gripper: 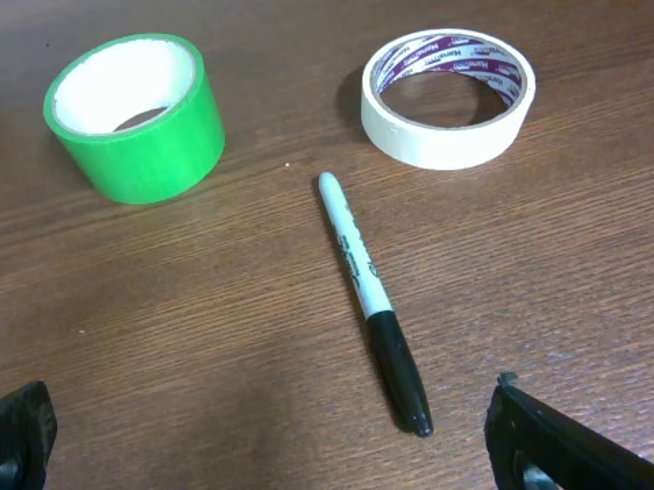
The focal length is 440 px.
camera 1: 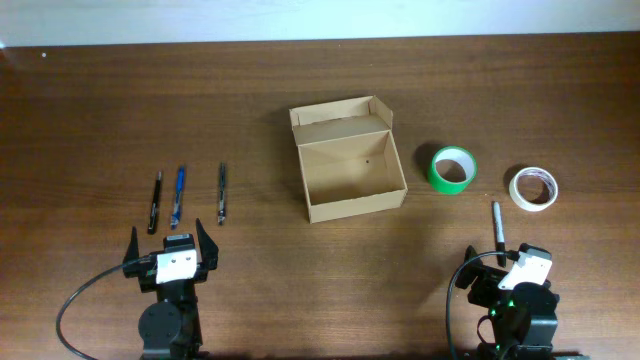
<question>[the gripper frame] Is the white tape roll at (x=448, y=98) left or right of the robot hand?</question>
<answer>Relative to the gripper, the white tape roll at (x=448, y=98) is on the right.</answer>
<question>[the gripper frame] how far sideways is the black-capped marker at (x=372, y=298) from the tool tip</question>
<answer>For the fingers to line up with the black-capped marker at (x=372, y=298), the hand should shift 4.4cm to the right.</answer>
